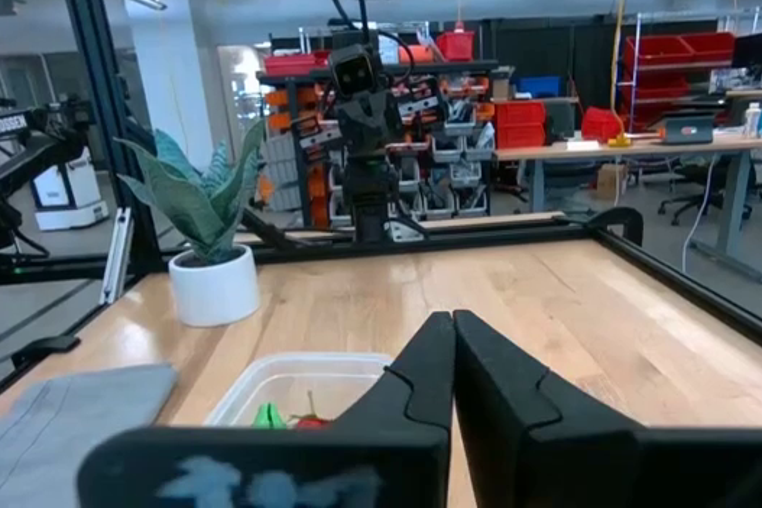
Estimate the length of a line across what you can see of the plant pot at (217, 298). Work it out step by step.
True size ≈ 9.2 cm
Edge pixels: (174, 291), (256, 283)
Size in the image = √((256 − 174)² + (291 − 283)²) = 82 px
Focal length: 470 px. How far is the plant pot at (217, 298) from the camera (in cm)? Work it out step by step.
Distance = focal length × true size ÷ size in the image = 470 × 9.2 ÷ 82 = 52.7 cm
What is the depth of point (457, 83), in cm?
214.6
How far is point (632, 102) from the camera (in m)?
3.545
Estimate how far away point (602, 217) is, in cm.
76.7
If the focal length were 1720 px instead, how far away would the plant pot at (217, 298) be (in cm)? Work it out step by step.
Distance = focal length × true size ÷ size in the image = 1720 × 9.2 ÷ 82 = 193.0 cm
